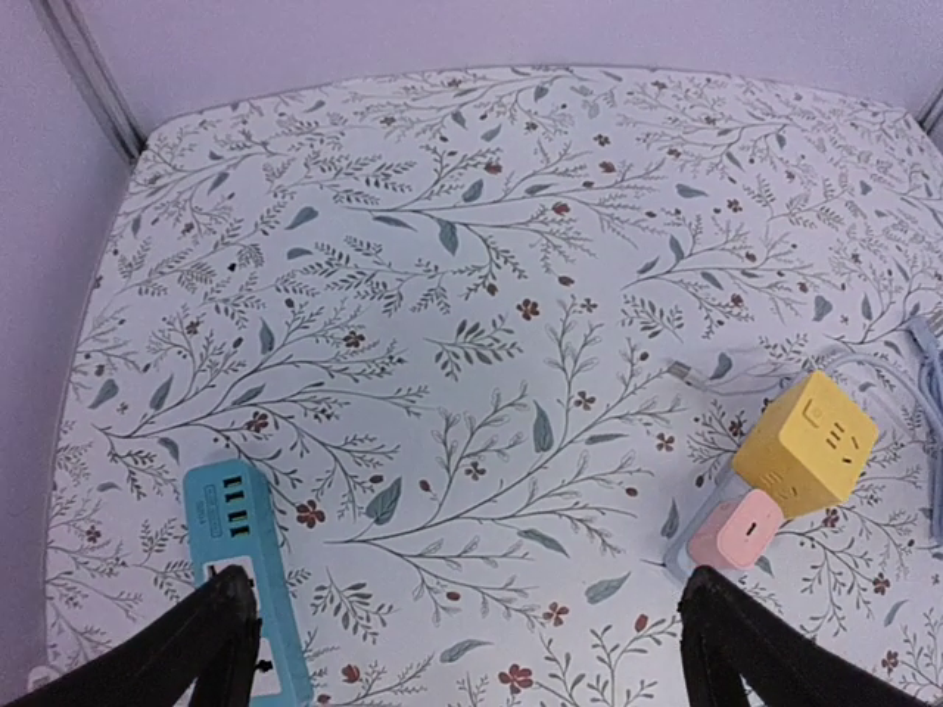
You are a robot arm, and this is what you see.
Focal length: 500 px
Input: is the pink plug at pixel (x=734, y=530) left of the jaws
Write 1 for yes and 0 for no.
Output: 0
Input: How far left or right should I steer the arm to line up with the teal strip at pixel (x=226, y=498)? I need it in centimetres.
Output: left by 14.8 cm
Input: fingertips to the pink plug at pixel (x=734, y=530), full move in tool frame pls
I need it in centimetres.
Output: right by 13.7 cm / down by 9.3 cm / forward by 10.1 cm
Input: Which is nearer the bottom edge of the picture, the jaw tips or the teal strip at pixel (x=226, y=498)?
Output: the jaw tips
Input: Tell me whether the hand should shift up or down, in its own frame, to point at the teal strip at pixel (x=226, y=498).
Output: down
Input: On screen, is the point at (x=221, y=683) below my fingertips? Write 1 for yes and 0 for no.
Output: 1
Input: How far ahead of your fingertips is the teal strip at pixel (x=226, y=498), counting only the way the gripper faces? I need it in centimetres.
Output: 14.7 cm
